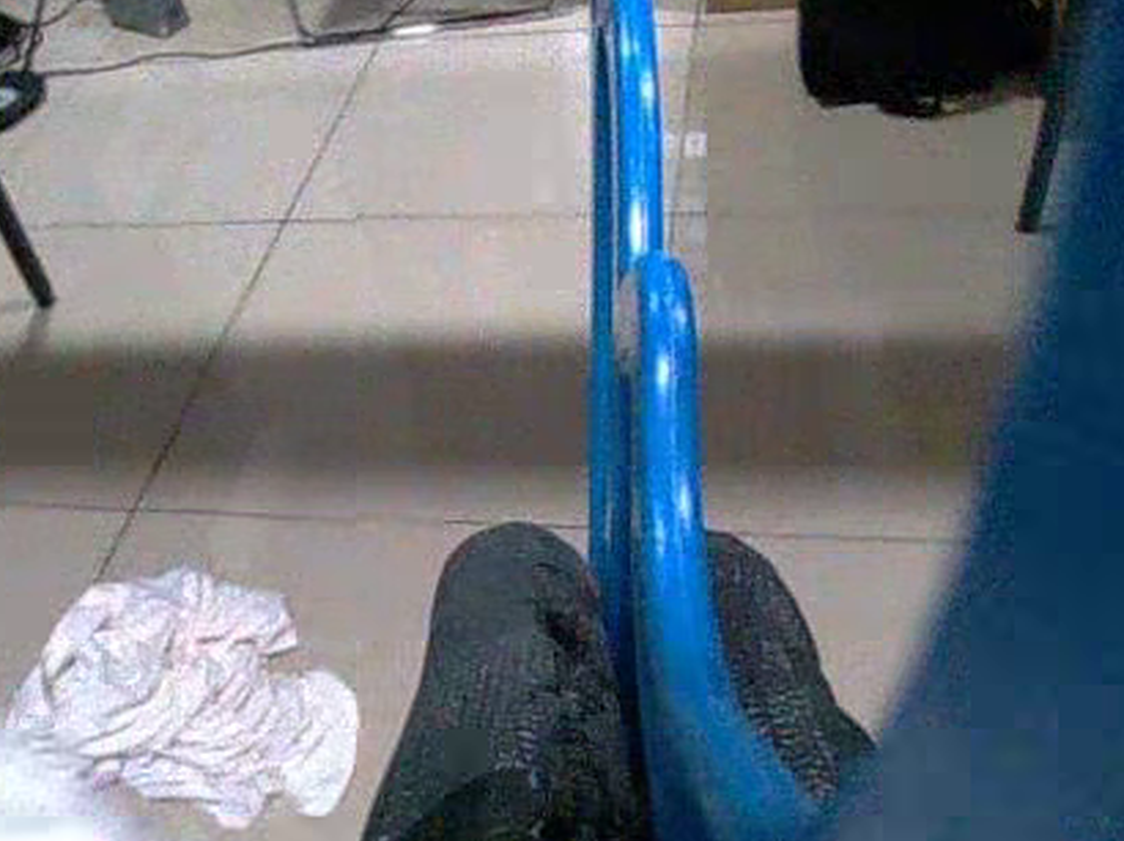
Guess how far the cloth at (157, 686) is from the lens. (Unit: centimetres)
approx. 103.6 centimetres

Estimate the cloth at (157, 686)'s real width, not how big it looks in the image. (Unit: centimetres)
approx. 21.9 centimetres

